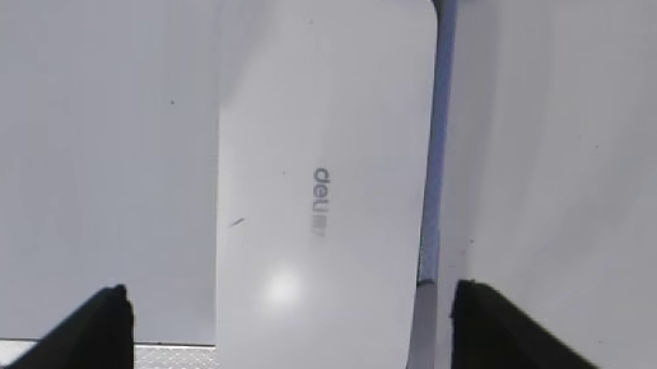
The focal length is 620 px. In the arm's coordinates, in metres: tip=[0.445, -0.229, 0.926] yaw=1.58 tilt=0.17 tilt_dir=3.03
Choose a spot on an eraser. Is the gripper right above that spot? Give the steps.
Eraser: pixel (324, 177)
Going straight down, the gripper lands at: (281, 223)
Error right in the image ≈ 0.013 m
Error up in the image ≈ 0.014 m
Image right, in the arm's axes = (cos(yaw), sin(yaw)) = (cos(1.58), sin(1.58)) = (-0.009, 1.000)
Image up, in the arm's axes = (-sin(yaw), cos(yaw)) = (-1.000, -0.009)
Move = error right × image right + error up × image up = 0.013 × (-0.009, 1.000) + 0.014 × (-1.000, -0.009) = (-0.014, 0.013) m
New position = tip + move = (0.445, -0.229) + (-0.014, 0.013) = (0.431, -0.216) m
Length of the move = √((-0.014)² + 0.013²) = 0.019 m
Lined up (within 0.02 m)? 0.019 < 0.02, so yes
